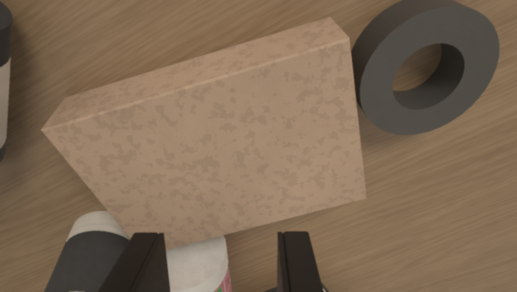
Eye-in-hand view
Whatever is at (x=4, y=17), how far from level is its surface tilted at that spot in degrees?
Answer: 90
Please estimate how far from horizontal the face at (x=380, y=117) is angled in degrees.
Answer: 0
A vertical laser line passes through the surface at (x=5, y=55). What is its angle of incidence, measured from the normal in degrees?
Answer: 86
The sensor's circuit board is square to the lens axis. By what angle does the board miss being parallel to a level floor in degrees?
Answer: 37
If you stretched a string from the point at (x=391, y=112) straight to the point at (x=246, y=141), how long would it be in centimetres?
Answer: 7.0
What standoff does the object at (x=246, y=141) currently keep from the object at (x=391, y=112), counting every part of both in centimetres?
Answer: 0.4
